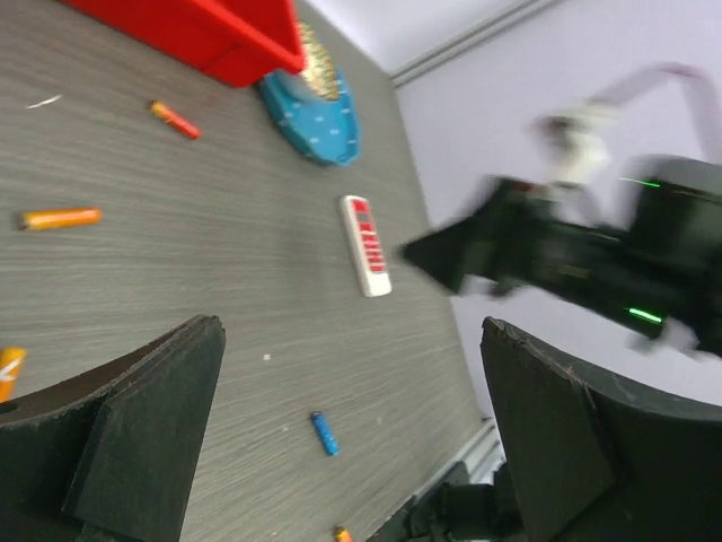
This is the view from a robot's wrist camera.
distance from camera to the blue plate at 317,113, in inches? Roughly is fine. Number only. 22
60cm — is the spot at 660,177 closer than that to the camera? Yes.
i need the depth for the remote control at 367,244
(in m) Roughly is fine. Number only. 0.57
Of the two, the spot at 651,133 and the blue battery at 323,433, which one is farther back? spot at 651,133
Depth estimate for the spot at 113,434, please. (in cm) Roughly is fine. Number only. 8
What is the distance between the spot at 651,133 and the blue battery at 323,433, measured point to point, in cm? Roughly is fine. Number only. 70
